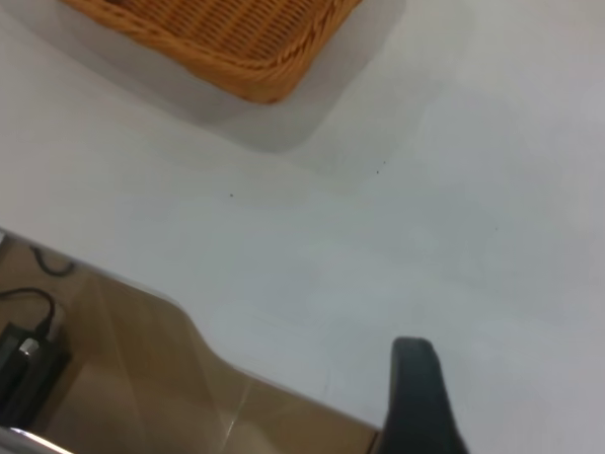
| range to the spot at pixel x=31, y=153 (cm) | 45.0 |
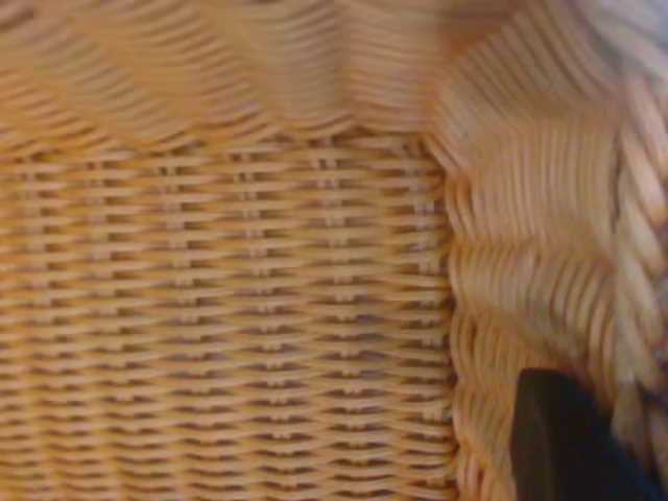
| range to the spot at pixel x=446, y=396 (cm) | 18.1 |
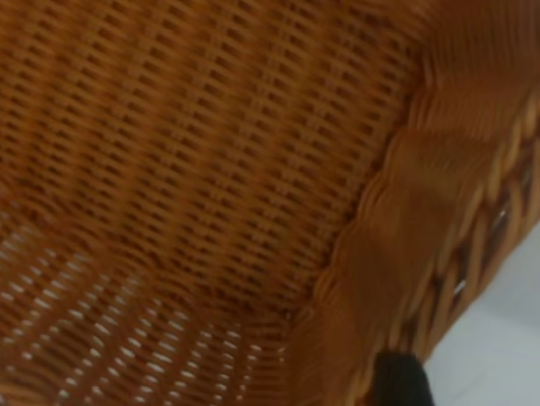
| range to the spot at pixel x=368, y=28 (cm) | 24.5 |
